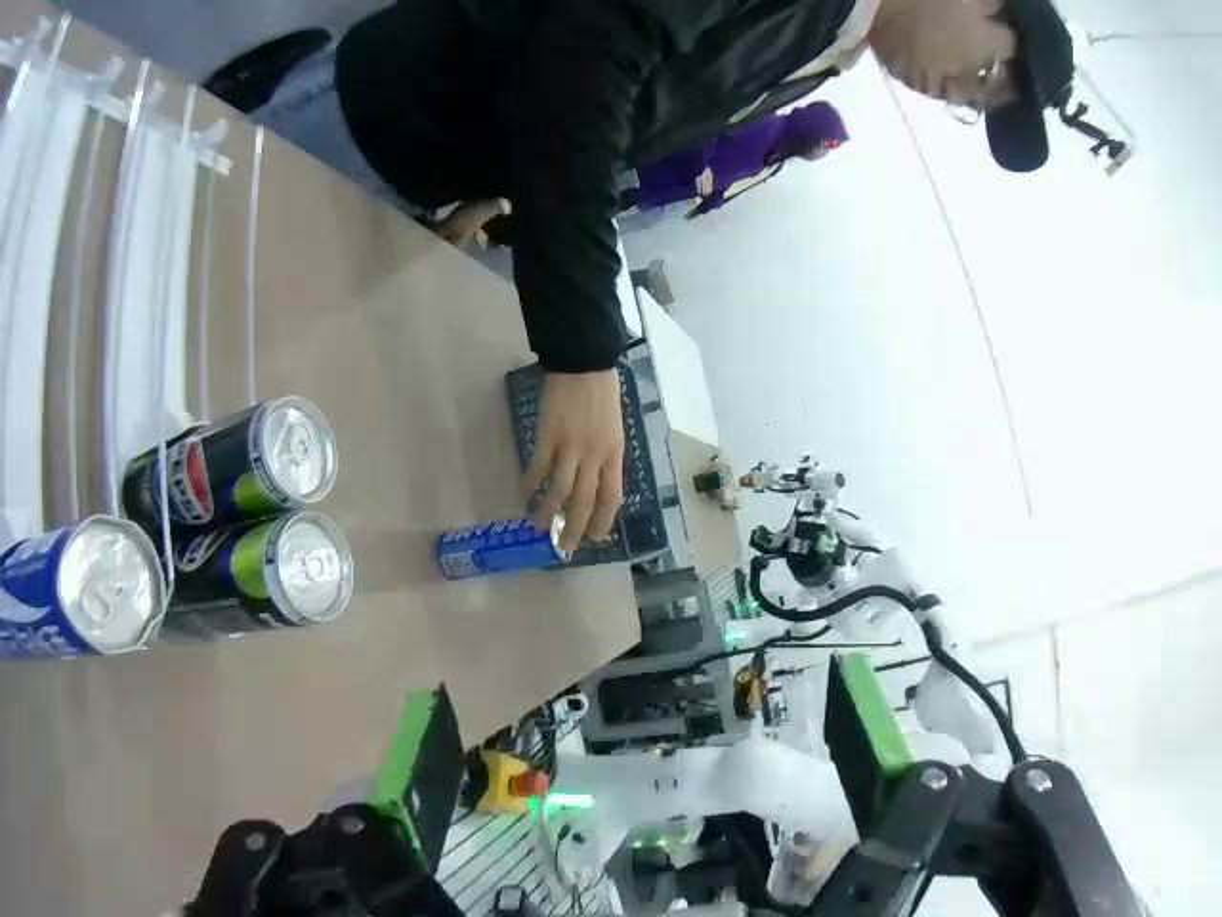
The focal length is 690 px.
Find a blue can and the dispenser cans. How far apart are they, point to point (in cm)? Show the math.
Blue can: at (499, 547), depth ≈ 65.7 cm
Dispenser cans: at (214, 472), depth ≈ 30.8 cm
Difference across the image ≈ 11.6 cm
Depth difference = 65.7 - 30.8 = 34.9 cm
Total distance = sqrt(difference across the image^2 + depth difference^2) = sqrt(11.6^2 + 34.9^2) = 36.8 cm
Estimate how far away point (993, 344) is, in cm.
373.1
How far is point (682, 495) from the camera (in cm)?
257.0
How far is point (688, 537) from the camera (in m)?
2.53
